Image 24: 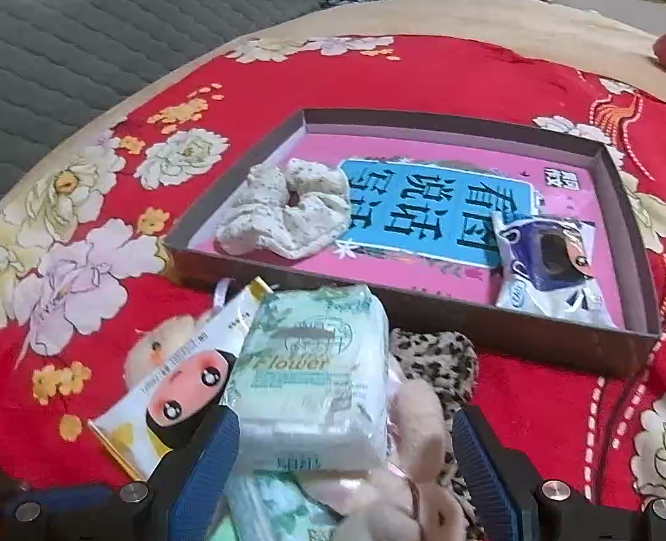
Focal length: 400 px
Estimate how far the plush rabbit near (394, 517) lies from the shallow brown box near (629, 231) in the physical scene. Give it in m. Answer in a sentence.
The real-world distance between the shallow brown box near (629, 231) and the plush rabbit near (394, 517) is approximately 0.236 meters.
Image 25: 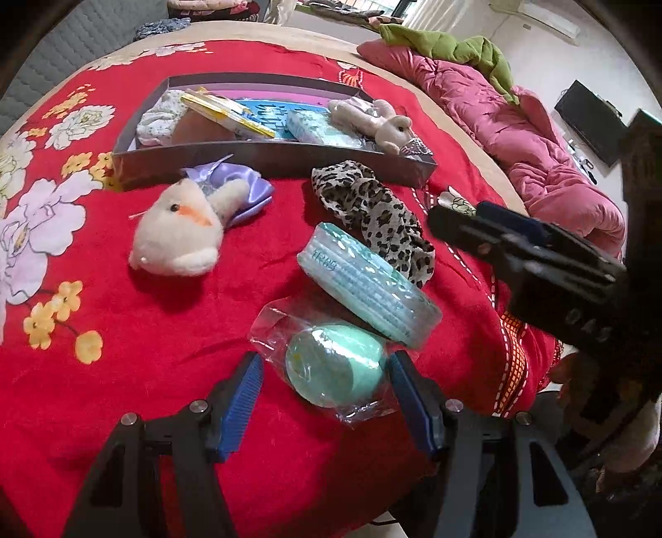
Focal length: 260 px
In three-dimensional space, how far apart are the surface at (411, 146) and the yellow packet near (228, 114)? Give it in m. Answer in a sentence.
A straight line from the surface at (411, 146) to the yellow packet near (228, 114) would be 0.157 meters long.
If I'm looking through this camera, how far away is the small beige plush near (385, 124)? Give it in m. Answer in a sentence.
In this image, the depth of the small beige plush near (385, 124) is roughly 0.196 meters.
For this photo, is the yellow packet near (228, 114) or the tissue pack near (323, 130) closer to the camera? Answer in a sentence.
Between the yellow packet near (228, 114) and the tissue pack near (323, 130), the one that comes first in depth is the yellow packet.
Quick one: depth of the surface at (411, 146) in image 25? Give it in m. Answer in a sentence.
Measured from the camera, the surface at (411, 146) in image 25 is 0.196 meters away.
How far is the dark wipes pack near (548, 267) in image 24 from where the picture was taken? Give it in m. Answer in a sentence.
The distance from the camera to the dark wipes pack near (548, 267) in image 24 is 0.196 meters.
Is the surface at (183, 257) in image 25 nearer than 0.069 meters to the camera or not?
Nope.
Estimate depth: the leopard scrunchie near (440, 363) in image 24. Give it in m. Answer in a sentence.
The camera sees the leopard scrunchie near (440, 363) in image 24 at a depth of 0.163 meters.
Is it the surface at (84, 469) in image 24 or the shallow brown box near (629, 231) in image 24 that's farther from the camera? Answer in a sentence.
Comparing the shallow brown box near (629, 231) in image 24 and the surface at (84, 469) in image 24, the more distant object is the shallow brown box near (629, 231) in image 24.
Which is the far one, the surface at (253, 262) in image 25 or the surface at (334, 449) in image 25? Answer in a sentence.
Ranking the surface at (253, 262) in image 25 and the surface at (334, 449) in image 25 by depth, the farther comes out as the surface at (253, 262) in image 25.
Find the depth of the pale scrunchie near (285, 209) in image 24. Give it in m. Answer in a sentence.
The pale scrunchie near (285, 209) in image 24 sits 0.257 meters from the camera.
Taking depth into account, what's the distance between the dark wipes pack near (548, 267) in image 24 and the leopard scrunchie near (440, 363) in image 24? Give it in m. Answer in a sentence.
The straight-line distance between the dark wipes pack near (548, 267) in image 24 and the leopard scrunchie near (440, 363) in image 24 is 0.091 meters.
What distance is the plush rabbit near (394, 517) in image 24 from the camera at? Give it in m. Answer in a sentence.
The distance from the camera to the plush rabbit near (394, 517) in image 24 is 0.104 meters.
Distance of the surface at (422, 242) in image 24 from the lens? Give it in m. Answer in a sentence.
The surface at (422, 242) in image 24 appears at a camera distance of 0.256 meters.
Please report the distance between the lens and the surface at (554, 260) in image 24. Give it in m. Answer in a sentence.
The surface at (554, 260) in image 24 lies at roughly 0.198 meters from the camera.
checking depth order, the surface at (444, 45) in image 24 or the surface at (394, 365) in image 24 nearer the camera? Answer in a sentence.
From the camera's viewpoint, the closer of the surface at (444, 45) in image 24 and the surface at (394, 365) in image 24 is the surface at (394, 365) in image 24.
